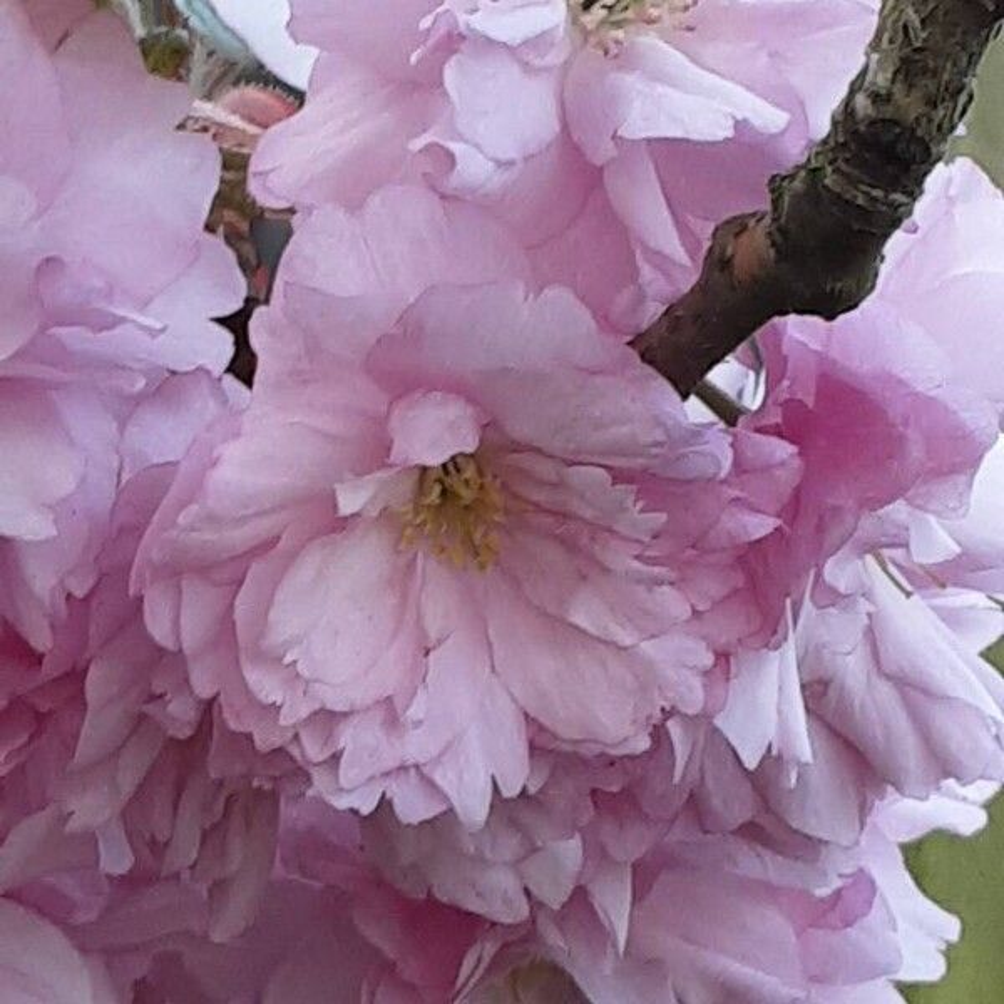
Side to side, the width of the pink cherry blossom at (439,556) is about 50 mm.
